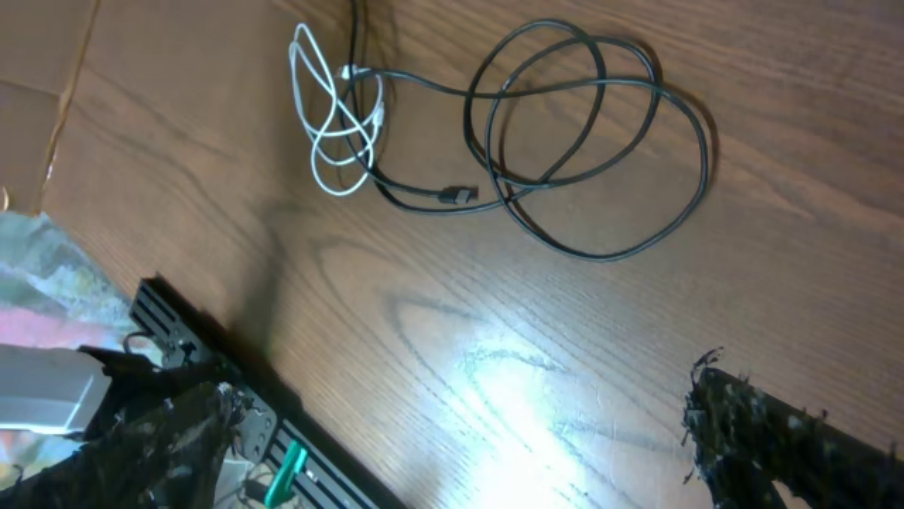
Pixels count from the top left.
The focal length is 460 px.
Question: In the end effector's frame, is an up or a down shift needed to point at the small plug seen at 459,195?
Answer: down

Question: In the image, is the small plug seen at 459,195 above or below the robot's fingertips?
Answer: above

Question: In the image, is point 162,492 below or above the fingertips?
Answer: below

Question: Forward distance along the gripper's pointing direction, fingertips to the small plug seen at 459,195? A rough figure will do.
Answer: 33 cm

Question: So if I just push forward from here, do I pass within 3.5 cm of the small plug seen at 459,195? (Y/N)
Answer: N

